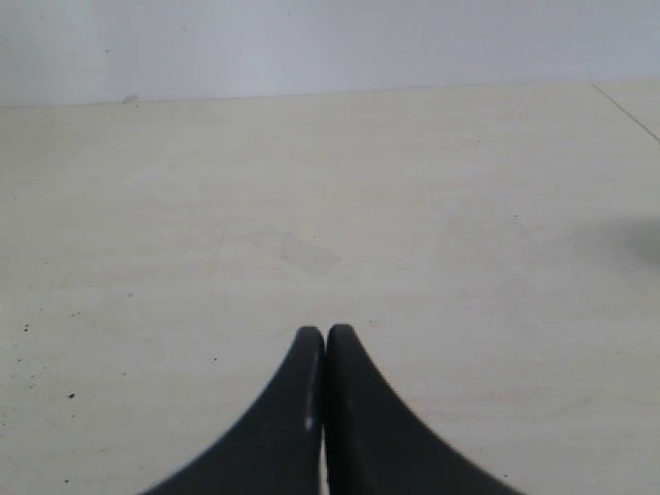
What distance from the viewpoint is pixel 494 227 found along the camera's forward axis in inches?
17.83

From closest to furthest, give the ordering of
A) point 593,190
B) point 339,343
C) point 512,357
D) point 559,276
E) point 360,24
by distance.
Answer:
point 339,343 → point 512,357 → point 559,276 → point 593,190 → point 360,24

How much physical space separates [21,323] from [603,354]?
0.409m

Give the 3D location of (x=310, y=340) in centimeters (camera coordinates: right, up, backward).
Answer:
(-0.4, -2.4, -10.7)

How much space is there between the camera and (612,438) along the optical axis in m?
0.293

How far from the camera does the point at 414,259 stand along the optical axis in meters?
0.421

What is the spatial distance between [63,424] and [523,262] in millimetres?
347

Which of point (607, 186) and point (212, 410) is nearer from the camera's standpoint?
point (212, 410)

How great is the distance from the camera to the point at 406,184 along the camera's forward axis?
1.684 ft

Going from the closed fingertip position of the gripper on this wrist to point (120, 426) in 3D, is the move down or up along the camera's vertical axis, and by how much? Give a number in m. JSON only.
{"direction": "down", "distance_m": 0.088}

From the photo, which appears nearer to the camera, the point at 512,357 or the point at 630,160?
the point at 512,357

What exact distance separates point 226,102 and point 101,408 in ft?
1.531

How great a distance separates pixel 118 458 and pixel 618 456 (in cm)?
28.0

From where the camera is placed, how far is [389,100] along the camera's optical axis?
685mm

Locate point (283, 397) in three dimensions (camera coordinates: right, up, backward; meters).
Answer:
(-0.007, -0.028, -0.084)

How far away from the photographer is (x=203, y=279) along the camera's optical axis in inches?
16.01

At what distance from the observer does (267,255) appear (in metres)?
0.429

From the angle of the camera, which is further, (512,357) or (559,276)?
(559,276)

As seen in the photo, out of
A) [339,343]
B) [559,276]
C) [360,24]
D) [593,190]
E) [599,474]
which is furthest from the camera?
[360,24]

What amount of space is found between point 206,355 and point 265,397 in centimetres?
27.9

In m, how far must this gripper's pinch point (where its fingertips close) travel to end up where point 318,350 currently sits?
0.020

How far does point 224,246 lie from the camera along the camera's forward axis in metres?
0.439

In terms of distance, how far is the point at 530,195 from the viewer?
49.2 cm

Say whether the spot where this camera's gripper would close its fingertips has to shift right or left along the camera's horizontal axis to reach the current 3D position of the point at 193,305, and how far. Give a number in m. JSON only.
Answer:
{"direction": "left", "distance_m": 0.101}

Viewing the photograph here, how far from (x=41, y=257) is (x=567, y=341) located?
41.8 centimetres

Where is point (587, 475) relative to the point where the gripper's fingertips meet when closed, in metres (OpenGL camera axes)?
(0.140, -0.103, -0.156)

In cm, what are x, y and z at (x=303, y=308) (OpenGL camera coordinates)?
(-1.8, -6.2, -37.8)
